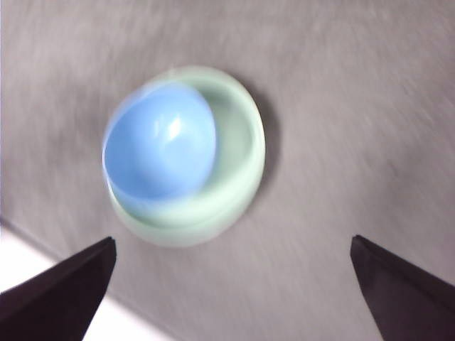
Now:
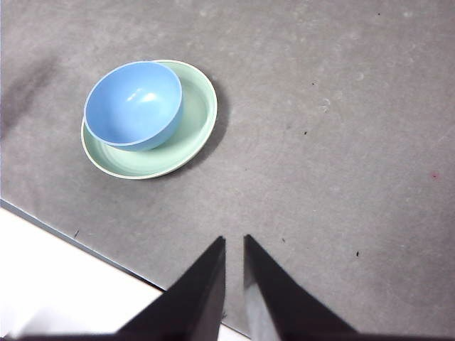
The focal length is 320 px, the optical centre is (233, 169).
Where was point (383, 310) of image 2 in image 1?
out of view
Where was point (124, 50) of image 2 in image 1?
[143, 53]
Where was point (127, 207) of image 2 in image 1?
[170, 267]
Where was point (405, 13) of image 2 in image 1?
out of view
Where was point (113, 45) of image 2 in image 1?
[130, 47]
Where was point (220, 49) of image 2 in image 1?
[264, 40]
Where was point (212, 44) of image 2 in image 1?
[253, 33]
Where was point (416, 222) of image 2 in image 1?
out of view
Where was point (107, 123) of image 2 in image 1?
[134, 167]
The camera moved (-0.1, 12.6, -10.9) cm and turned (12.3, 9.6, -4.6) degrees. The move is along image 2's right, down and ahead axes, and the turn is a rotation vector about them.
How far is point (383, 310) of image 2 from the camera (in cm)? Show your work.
In image 1: out of view, so can't triangulate
Estimated depth ≈ 33.1 cm
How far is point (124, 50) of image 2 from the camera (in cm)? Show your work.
In image 1: (143, 53)
Lens distortion: small
Without the rotation = (143, 53) rotated by (-12.3, -9.6, 4.6) degrees = (96, 113)
Parallax in y = 113 − 50 = 63 px
Pixels from centre = 113 − 169 = -56 px
Depth = (focal length × move down − pixels from centre × move ahead) / parallax = (320 × 12.6 − (-56) × (-10.9)) / 63 = (4032 − 610.4) / 63 = 3421.6 / 63 = 54.3 cm
